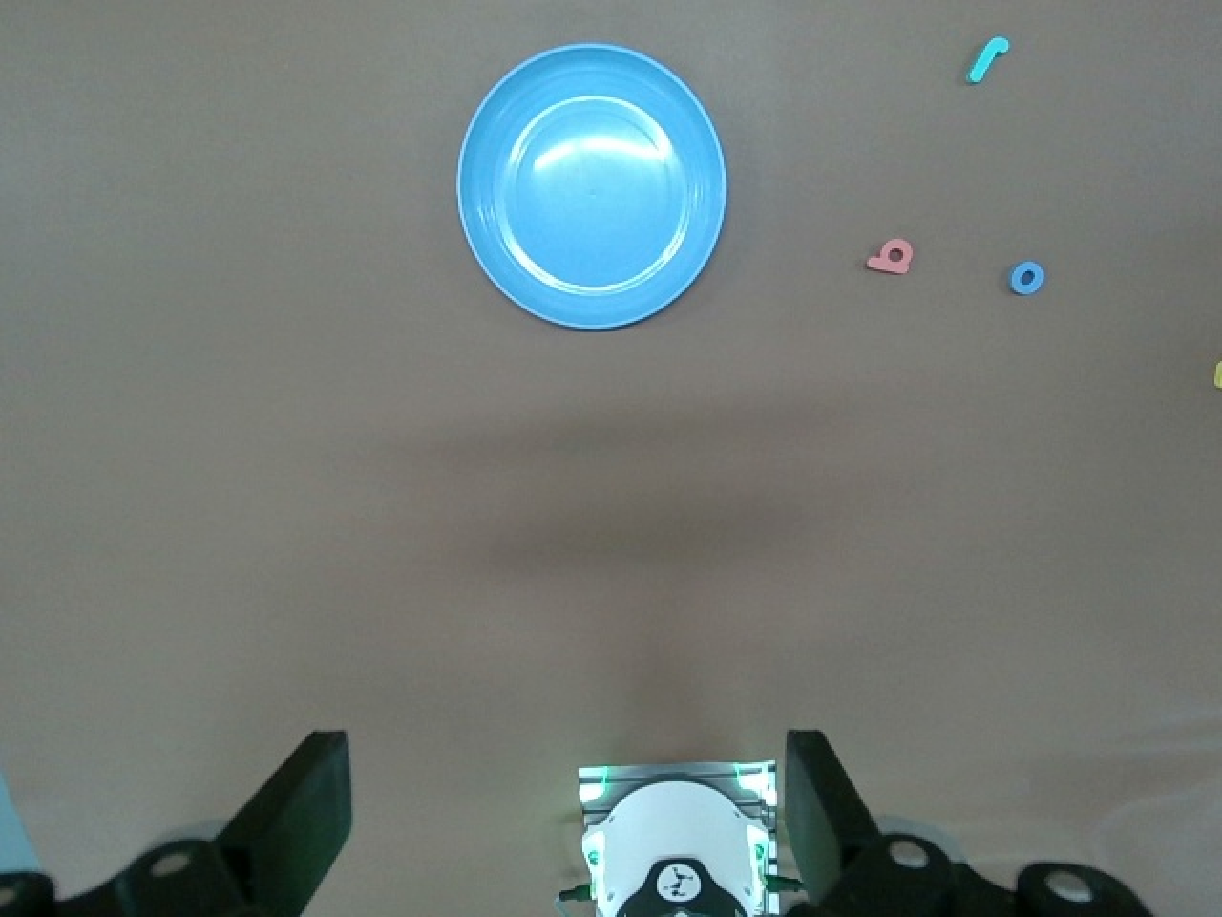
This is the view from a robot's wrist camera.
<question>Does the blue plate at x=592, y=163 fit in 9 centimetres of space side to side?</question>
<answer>No.</answer>
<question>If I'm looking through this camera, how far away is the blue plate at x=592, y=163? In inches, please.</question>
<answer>21.7 inches.</answer>
